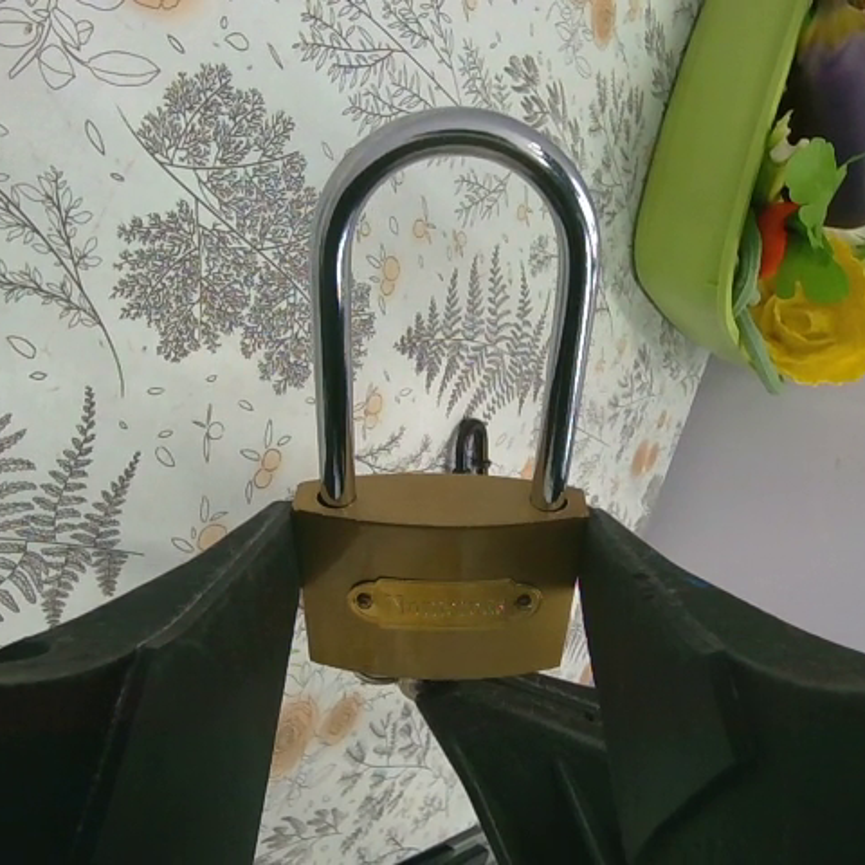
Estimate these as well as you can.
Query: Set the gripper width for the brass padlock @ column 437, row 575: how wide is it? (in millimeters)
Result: Approximately 45 millimeters.
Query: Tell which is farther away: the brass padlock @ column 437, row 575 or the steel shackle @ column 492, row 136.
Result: The brass padlock is more distant.
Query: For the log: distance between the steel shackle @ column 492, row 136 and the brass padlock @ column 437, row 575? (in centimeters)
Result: Close to 7.9 centimeters.
